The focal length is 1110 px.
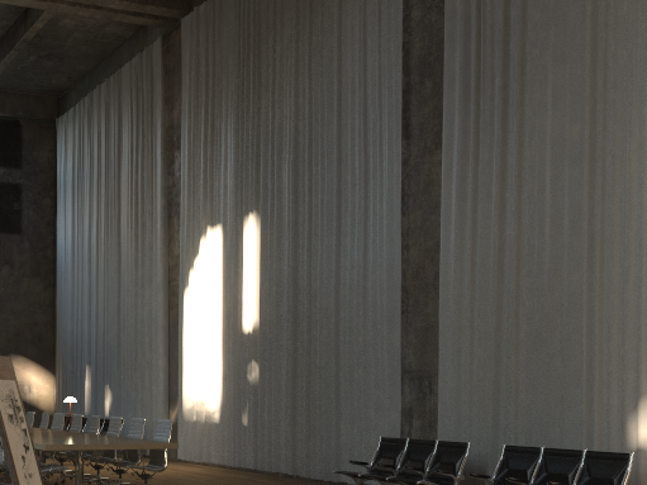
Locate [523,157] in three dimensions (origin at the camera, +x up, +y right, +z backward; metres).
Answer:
(0.92, 2.24, -13.08)

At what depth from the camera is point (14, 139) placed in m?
30.0

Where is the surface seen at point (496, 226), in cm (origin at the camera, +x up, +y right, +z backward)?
(17, 200, -1329)

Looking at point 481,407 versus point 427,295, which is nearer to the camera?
point 481,407

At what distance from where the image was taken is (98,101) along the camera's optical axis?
26863mm

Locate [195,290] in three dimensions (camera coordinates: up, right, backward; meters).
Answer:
(-0.90, -2.41, -20.98)

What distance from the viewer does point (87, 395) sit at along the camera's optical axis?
26381mm

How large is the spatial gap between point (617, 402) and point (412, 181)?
4.87 m

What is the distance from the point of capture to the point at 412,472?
1286 centimetres

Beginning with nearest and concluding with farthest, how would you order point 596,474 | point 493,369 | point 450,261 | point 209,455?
1. point 596,474
2. point 493,369
3. point 450,261
4. point 209,455

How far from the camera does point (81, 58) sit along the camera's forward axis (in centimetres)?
2714

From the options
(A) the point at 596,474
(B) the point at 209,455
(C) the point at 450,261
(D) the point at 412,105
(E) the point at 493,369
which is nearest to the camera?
(A) the point at 596,474

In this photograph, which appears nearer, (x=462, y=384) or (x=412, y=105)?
(x=462, y=384)

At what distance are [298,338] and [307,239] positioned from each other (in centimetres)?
154

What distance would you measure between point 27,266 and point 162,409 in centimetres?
927

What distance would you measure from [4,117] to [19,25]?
20.9 feet

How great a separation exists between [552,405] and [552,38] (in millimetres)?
3984

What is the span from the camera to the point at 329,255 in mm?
16718

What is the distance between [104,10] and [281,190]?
21.7 ft

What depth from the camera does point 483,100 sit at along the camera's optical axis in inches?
542

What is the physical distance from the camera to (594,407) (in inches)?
457

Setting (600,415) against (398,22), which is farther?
(398,22)

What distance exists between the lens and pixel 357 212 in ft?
52.7
